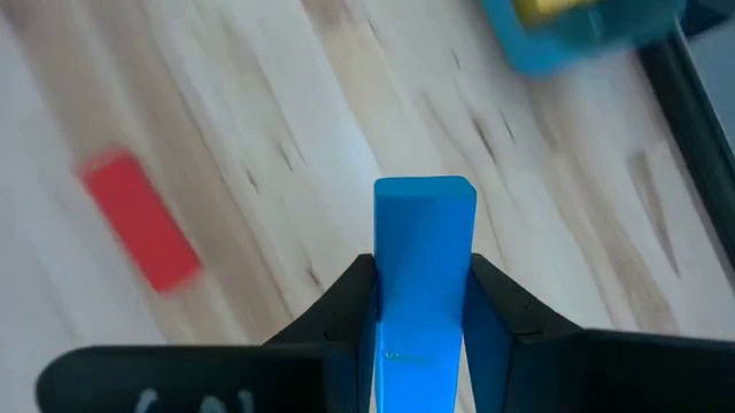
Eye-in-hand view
Find the depth of pixel (51, 65). Round it. Spell it out.
Twenty-three centimetres
Which is nearer to us in this shot, pixel (436, 92) or pixel (354, 326)?
Pixel (354, 326)
does pixel (445, 148) sit further than 10 centimetres away from the lens
(Y/N)
Y
